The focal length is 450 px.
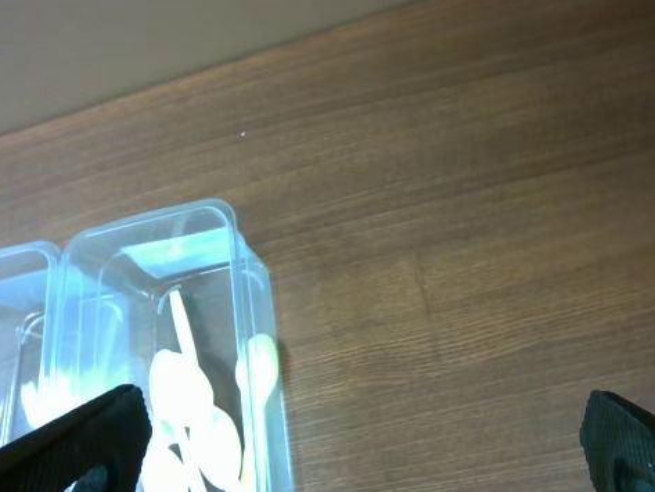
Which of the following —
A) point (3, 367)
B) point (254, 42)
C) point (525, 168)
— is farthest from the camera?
point (254, 42)

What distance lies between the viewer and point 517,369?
13.02 inches

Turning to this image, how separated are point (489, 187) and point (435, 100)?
0.111 metres

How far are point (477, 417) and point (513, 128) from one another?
260 millimetres

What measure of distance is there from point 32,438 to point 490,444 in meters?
0.315

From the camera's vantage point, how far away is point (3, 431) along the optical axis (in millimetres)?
406

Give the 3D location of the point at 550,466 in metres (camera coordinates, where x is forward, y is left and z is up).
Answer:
(0.302, -0.157, -0.155)

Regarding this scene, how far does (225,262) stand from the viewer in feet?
1.343

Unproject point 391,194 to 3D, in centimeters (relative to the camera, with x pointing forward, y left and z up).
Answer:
(41.0, -5.9, 4.7)

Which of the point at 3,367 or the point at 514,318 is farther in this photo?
the point at 3,367

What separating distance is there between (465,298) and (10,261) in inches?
14.02

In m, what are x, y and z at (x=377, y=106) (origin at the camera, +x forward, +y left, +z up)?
(0.451, -0.051, 0.141)

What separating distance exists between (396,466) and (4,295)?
34.9 centimetres

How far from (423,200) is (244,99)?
0.229 meters

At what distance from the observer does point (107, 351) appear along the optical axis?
380mm

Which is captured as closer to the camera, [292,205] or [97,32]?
[292,205]

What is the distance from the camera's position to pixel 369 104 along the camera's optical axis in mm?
454

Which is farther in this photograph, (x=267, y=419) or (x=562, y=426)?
(x=267, y=419)

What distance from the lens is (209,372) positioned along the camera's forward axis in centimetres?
38.3

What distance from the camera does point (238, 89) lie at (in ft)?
1.637

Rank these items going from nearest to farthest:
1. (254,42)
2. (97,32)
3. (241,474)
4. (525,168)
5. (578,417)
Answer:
(578,417)
(241,474)
(525,168)
(97,32)
(254,42)

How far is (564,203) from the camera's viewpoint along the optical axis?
371mm

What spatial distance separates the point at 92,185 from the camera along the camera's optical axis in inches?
19.33
